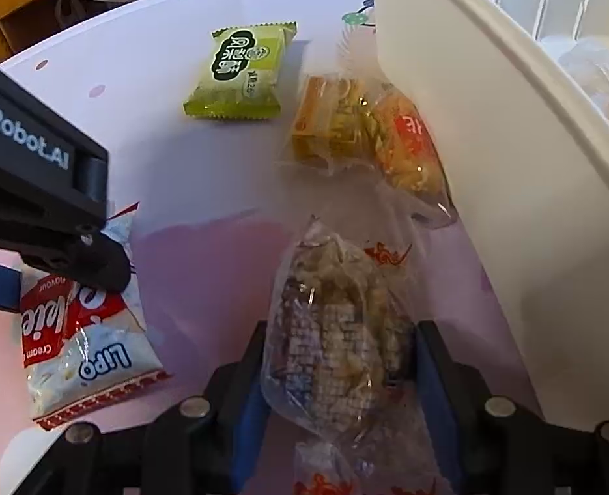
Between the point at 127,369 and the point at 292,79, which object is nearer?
the point at 127,369

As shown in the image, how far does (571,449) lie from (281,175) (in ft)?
0.480

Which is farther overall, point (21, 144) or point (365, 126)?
point (365, 126)

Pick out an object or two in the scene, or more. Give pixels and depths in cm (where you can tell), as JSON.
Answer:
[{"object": "white bin", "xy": [572, 182], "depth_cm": 6.6}, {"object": "green packet", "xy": [243, 73], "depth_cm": 18.3}, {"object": "clear snack bag", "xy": [339, 333]}]

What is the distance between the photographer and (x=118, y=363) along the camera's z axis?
0.396 ft

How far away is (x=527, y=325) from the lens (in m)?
0.107

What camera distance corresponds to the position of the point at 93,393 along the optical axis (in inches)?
4.68

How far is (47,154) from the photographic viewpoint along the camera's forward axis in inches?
2.72

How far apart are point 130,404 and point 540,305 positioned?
14.0 cm

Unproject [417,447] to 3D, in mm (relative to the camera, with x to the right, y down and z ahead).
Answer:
(32, 60, 104)

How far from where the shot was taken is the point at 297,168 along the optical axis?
17.1 cm

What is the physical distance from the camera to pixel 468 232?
138 mm

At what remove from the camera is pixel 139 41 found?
25.1 centimetres

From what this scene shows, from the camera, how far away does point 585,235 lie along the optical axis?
0.218 ft

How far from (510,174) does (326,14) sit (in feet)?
0.674

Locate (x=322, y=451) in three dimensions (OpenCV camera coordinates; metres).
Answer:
(0.003, 0.051, 0.090)

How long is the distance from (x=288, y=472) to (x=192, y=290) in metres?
0.075

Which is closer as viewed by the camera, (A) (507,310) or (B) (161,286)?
(A) (507,310)
